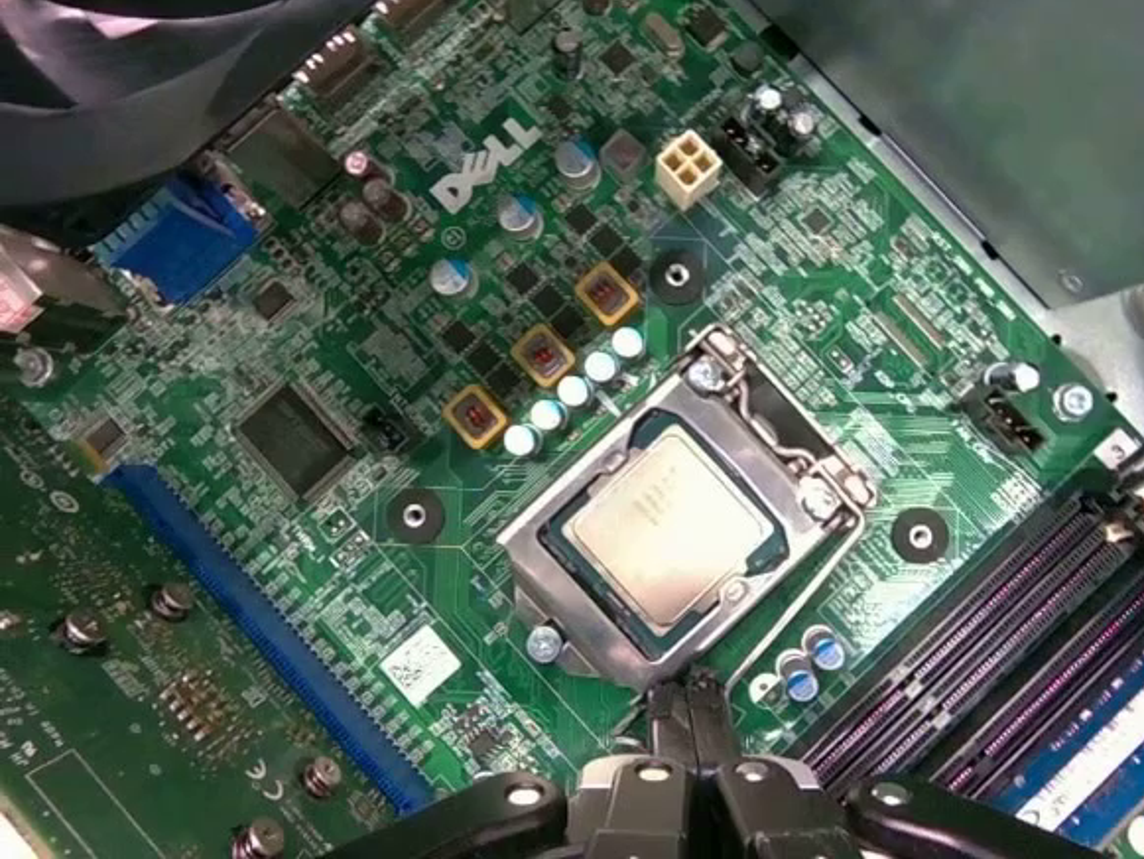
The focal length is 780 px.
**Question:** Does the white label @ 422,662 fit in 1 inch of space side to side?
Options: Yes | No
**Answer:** Yes

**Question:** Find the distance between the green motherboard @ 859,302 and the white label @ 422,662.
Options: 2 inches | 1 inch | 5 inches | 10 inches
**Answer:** 5 inches

